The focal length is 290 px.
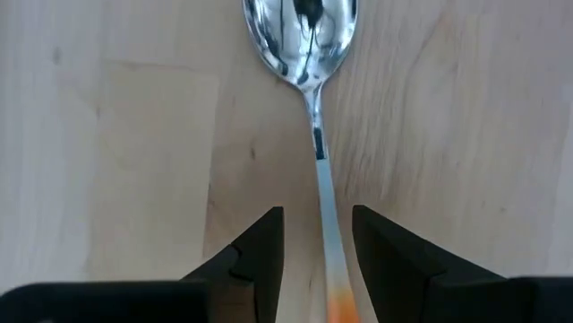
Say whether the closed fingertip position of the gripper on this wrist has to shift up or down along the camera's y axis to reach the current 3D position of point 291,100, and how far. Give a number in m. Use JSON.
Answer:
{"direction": "up", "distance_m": 0.045}

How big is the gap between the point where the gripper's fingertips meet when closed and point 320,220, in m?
0.008

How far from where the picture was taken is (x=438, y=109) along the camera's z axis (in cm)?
11.4

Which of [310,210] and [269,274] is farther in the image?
[310,210]

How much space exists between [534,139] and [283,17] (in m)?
0.109

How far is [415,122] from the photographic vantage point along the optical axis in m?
0.115

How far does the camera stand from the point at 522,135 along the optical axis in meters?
0.114

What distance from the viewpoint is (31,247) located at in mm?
120

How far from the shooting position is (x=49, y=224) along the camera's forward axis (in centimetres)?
12.0

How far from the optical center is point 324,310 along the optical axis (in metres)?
0.118

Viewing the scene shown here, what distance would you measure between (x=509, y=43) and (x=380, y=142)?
0.063 metres

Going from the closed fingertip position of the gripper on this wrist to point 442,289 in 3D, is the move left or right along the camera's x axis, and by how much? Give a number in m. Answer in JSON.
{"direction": "right", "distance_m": 0.018}

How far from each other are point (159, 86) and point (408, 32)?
10.2 centimetres

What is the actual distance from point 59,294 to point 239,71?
0.096m

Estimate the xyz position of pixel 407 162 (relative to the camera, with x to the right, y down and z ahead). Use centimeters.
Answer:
(4.7, -0.1, 11.5)

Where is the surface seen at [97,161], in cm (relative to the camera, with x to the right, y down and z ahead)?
(-7.9, -0.1, 11.8)

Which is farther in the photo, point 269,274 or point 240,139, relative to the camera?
point 240,139

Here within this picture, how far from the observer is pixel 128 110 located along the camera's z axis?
0.385 ft

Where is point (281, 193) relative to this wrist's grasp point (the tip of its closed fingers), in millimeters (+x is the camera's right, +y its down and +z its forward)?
(-13, -8, 7)

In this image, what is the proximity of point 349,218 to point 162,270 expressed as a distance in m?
0.080

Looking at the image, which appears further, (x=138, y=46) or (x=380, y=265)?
(x=138, y=46)

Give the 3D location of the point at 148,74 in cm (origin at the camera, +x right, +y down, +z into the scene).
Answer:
(-5.7, -3.6, 11.7)

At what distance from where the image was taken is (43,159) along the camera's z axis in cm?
11.9

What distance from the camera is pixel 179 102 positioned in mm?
117
